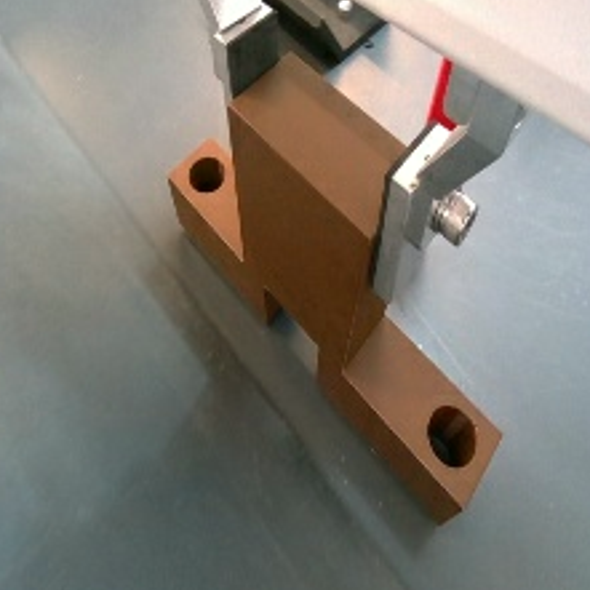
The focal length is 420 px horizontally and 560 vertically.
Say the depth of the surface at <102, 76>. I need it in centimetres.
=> 29.7cm.
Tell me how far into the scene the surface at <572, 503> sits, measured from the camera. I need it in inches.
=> 7.4in.
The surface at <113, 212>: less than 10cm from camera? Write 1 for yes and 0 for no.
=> 0
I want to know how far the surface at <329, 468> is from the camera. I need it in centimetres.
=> 19.5cm.
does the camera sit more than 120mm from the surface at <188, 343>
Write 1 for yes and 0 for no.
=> 1
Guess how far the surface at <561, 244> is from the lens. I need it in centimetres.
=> 24.4cm.
